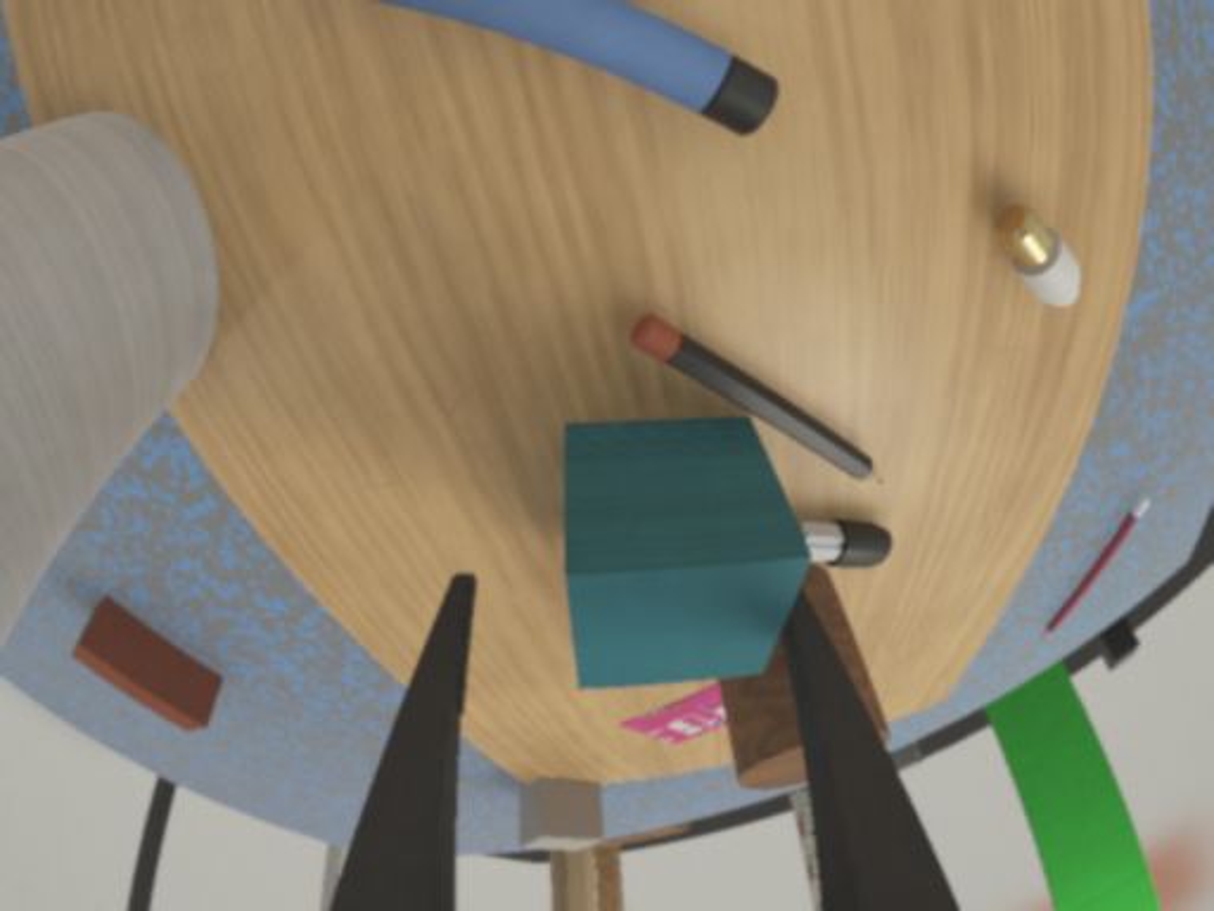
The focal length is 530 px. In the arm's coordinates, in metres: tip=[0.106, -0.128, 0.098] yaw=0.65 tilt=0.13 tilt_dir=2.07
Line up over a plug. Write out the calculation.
Plug: pixel (847, 544)
Going straight down, the gripper lands at: (616, 493)
Gap right in the image: about 0.076 m
Gap up in the image: about -0.015 m
Image right, in the arm's axes = (cos(yaw), sin(yaw)) = (cos(0.65), sin(0.65)) = (0.796, 0.605)
Image up, in the arm's axes = (-sin(yaw), cos(yaw)) = (-0.605, 0.796)
Move = gap right * image right + gap up * image up = 0.076 * (0.796, 0.605) + (-0.015) * (-0.605, 0.796) = (0.070, 0.034) m
Goal = tip + move = (0.106, -0.128) + (0.070, 0.034) = (0.176, -0.094) m
Length of the move = sqrt(0.070^2 + 0.034^2) = 0.078 m
Lined up before moving (within 0.02 m)? 0.078 >= 0.02, so no
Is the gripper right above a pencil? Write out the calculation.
Pencil: pixel (750, 395)
Going straight down, the gripper lands at: (616, 493)
Gap right in the image: about 0.031 m
Gap up in the image: about 0.039 m
Image right, in the arm's axes = (cos(yaw), sin(yaw)) = (cos(0.65), sin(0.65)) = (0.796, 0.605)
Image up, in the arm's axes = (-sin(yaw), cos(yaw)) = (-0.605, 0.796)
Move = gap right * image right + gap up * image up = 0.031 * (0.796, 0.605) + 0.039 * (-0.605, 0.796) = (0.001, 0.050) m
Goal = tip + move = (0.106, -0.128) + (0.001, 0.050) = (0.107, -0.078) m
Length of the move = sqrt(0.001^2 + 0.050^2) = 0.050 m
Lined up (within 0.02 m)? 0.050 >= 0.02, so no
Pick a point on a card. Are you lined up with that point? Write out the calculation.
Card: pixel (684, 717)
Going straight down, the gripper lands at: (616, 493)
Gap right in the image: about 0.043 m
Gap up in the image: about -0.170 m
Image right, in the arm's axes = (cos(yaw), sin(yaw)) = (cos(0.65), sin(0.65)) = (0.796, 0.605)
Image up, in the arm's axes = (-sin(yaw), cos(yaw)) = (-0.605, 0.796)
Move = gap right * image right + gap up * image up = 0.043 * (0.796, 0.605) + (-0.170) * (-0.605, 0.796) = (0.137, -0.109) m
Goal = tip + move = (0.106, -0.128) + (0.137, -0.109) = (0.243, -0.237) m
Length of the move = sqrt(0.137^2 + (-0.109)^2) = 0.175 m
Lined up (within 0.02 m)? 0.175 >= 0.02, so no
